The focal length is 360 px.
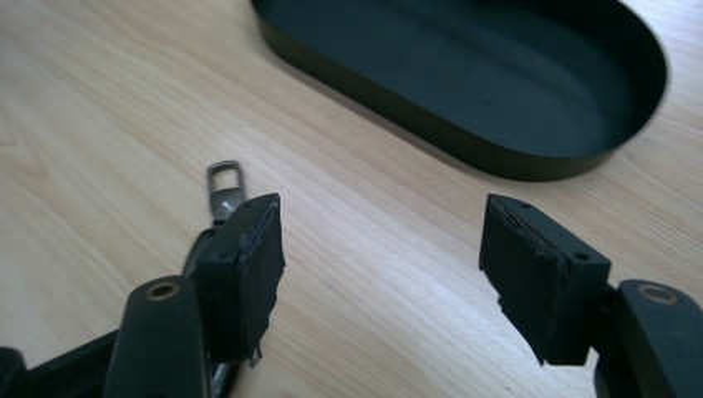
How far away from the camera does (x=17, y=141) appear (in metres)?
0.25

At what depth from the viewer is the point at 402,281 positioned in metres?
0.20

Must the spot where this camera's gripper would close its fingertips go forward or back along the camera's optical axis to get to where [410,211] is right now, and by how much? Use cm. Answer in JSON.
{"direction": "forward", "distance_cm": 10.2}

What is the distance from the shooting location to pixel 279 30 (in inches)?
9.72

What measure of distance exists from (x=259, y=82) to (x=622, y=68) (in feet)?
0.84

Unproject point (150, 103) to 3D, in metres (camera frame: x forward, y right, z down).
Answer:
(0.258, -0.144, -0.068)

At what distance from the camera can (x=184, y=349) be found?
0.05 metres

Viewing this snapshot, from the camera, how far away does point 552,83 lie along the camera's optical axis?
248 mm

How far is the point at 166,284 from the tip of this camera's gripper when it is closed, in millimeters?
64

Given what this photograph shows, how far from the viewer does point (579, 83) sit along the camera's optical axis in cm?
24.8

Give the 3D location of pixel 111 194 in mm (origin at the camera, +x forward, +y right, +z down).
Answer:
(227, -152, -2)

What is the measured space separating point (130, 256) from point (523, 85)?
0.905 ft

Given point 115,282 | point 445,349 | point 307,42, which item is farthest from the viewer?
point 307,42

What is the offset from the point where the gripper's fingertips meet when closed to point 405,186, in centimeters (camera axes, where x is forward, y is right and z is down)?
(11.0, 2.5, -1.4)

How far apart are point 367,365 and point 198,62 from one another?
24.3 centimetres

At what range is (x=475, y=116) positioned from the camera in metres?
0.24

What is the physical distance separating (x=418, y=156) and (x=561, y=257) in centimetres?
16.7

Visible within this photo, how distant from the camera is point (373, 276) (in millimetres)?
200

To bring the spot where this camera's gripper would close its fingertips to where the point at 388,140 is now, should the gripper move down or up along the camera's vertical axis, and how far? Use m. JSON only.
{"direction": "up", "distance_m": 0.045}

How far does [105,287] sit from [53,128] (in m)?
0.13

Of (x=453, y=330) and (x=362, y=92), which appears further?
(x=362, y=92)

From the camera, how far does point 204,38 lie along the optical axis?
283 mm

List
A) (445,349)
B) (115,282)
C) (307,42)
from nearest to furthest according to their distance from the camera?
(445,349) → (115,282) → (307,42)

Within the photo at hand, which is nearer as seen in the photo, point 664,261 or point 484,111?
point 664,261

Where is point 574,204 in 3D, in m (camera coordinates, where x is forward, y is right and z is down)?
(0.213, 0.133, 0.004)

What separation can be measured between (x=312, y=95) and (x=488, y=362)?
0.646 feet
